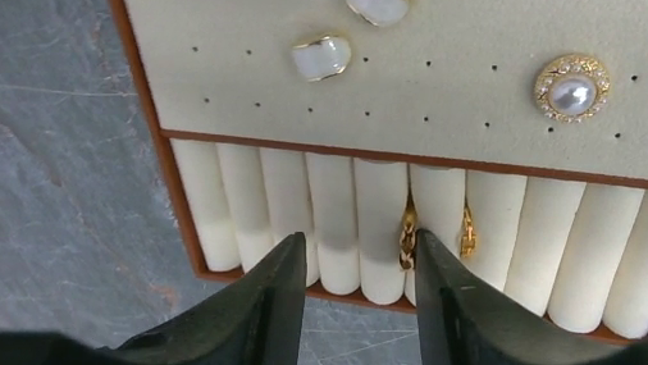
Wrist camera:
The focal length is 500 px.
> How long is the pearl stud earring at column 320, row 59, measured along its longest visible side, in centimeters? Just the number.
1.4
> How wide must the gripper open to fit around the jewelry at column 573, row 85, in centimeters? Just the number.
1.5
